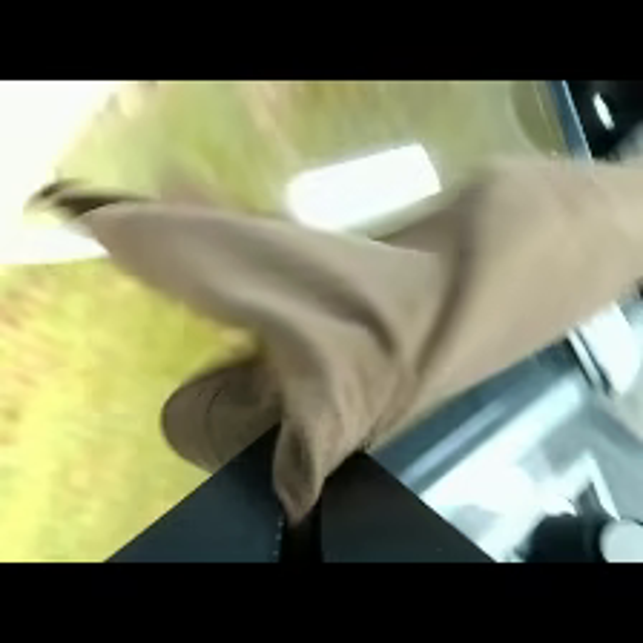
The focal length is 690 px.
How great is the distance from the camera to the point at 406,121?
0.810 metres

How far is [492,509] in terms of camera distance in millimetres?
786

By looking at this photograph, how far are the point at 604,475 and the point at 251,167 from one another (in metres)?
0.653

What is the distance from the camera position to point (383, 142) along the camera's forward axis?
77.6 cm

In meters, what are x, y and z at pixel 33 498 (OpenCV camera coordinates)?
(-0.180, 0.112, 0.465)

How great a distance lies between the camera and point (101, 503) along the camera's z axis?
1.627ft

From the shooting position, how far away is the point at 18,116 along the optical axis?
51.0 centimetres

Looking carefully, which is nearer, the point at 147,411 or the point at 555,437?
the point at 147,411

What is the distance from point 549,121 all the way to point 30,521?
92.7 cm

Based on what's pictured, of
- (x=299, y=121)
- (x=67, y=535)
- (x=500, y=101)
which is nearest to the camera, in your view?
(x=67, y=535)

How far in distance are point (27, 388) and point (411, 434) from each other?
0.407m

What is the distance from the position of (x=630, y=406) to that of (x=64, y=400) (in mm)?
860

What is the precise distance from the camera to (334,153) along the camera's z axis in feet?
2.366

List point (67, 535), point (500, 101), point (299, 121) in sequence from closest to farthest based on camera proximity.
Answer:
point (67, 535) → point (299, 121) → point (500, 101)

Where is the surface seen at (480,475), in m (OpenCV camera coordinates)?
(0.206, 0.163, 0.785)

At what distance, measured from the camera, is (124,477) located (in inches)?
20.09

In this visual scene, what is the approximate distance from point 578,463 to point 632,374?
180 mm

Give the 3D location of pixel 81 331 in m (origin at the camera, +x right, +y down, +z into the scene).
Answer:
(-0.160, -0.001, 0.509)

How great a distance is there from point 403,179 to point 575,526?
430 mm

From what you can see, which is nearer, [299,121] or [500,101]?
[299,121]

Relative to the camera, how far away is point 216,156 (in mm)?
625

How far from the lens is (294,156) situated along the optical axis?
0.684 m
